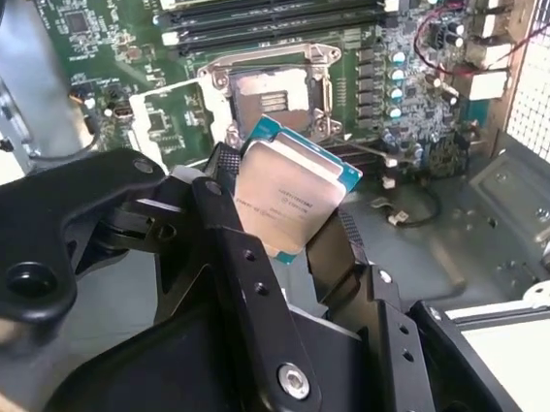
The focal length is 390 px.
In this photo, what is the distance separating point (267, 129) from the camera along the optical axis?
0.135 m

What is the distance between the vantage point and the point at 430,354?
0.105 metres

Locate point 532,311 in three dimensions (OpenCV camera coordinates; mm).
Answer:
(150, 62, 222)

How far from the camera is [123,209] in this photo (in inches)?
3.77

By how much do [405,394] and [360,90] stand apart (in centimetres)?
24.8

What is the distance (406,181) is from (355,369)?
0.282 meters

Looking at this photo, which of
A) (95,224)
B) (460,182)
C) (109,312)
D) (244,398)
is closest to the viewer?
(244,398)

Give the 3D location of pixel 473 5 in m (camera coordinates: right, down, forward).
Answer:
(0.133, -0.134, 0.259)

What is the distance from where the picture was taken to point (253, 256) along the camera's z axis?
0.284 ft

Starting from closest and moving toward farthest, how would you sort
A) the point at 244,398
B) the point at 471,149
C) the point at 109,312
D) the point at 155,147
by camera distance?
the point at 244,398 < the point at 109,312 < the point at 155,147 < the point at 471,149

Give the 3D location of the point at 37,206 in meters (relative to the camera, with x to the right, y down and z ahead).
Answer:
(-0.045, 0.000, 0.071)

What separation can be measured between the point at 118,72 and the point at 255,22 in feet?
0.334

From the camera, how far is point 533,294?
0.216 metres

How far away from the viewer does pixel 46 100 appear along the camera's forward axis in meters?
0.289

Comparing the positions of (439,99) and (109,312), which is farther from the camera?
(439,99)

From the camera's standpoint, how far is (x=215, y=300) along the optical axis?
0.259 feet

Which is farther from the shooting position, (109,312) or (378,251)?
(378,251)

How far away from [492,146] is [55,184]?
30.4 centimetres

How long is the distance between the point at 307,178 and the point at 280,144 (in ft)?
0.052

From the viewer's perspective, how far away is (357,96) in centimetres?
28.9

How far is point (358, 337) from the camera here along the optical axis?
93 mm

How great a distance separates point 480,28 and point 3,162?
31.1cm

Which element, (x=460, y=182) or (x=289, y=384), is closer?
(x=289, y=384)
